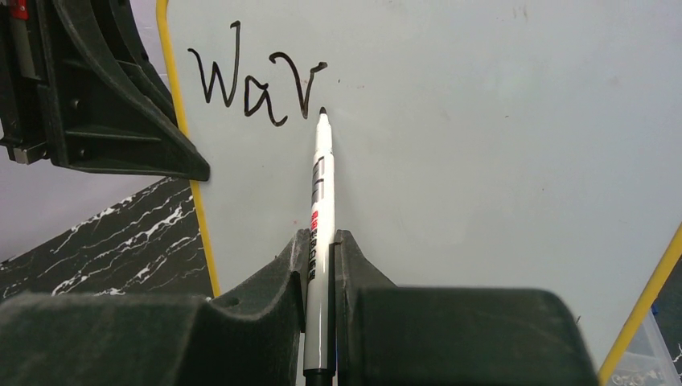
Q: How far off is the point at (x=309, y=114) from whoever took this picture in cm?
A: Depth: 19.1cm.
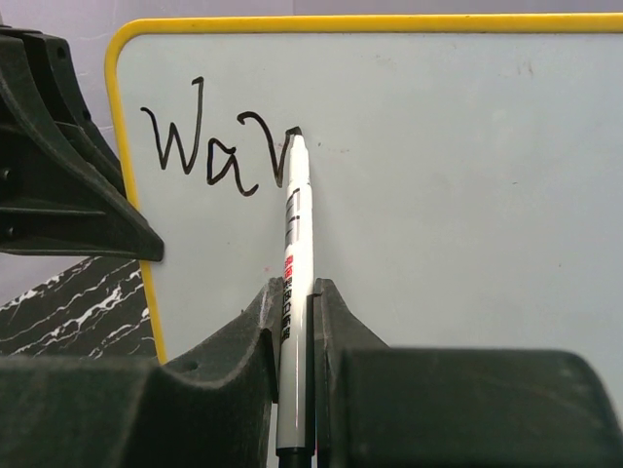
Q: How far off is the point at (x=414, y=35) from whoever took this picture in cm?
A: Depth: 15.8cm.
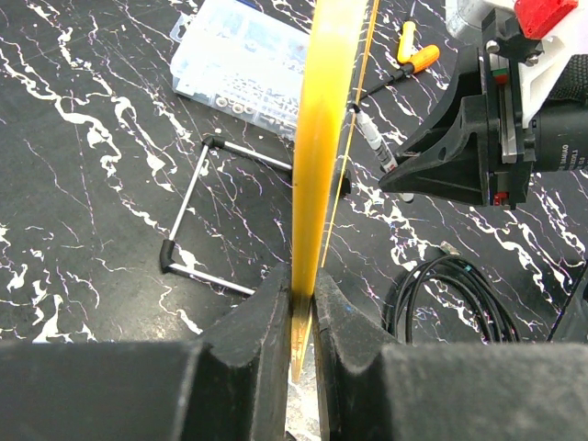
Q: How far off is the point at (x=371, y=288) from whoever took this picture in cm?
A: Depth: 42.9cm.
